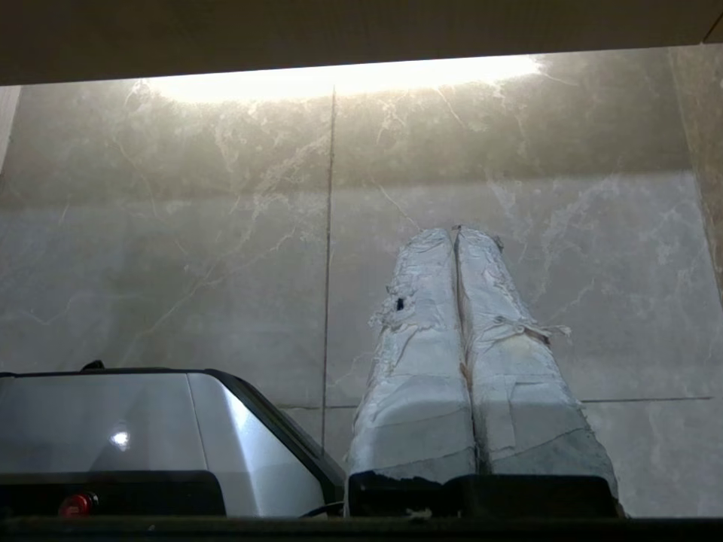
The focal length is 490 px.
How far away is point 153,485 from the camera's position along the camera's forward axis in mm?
451

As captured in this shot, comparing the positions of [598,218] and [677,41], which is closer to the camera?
[677,41]

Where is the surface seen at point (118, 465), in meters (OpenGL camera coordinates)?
(-0.217, -0.175, -0.459)

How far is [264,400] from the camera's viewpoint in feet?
1.677

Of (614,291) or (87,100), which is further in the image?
(87,100)

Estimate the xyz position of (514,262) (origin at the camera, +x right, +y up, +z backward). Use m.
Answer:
(0.231, 0.013, -0.715)

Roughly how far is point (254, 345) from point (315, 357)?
0.310ft

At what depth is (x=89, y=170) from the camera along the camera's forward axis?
33.85 inches

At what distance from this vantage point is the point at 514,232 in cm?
72.4

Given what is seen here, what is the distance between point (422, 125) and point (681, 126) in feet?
1.359

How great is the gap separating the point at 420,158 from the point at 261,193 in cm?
26.3

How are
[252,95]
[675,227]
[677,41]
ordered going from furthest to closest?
[252,95] > [675,227] > [677,41]

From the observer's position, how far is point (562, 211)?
0.720 m

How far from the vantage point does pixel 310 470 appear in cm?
45.8

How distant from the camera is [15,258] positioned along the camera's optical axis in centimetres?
82.9

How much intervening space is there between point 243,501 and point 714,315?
2.129ft

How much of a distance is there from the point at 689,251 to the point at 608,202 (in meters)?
0.135

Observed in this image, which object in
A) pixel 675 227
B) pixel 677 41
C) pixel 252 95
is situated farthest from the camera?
pixel 252 95

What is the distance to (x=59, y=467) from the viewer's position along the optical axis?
0.465 m

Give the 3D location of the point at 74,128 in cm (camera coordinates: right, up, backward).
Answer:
(-49.1, 24.6, -88.9)

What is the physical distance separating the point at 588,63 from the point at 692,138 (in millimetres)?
215

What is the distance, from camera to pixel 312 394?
70.3 cm

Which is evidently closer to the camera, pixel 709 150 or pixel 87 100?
pixel 709 150
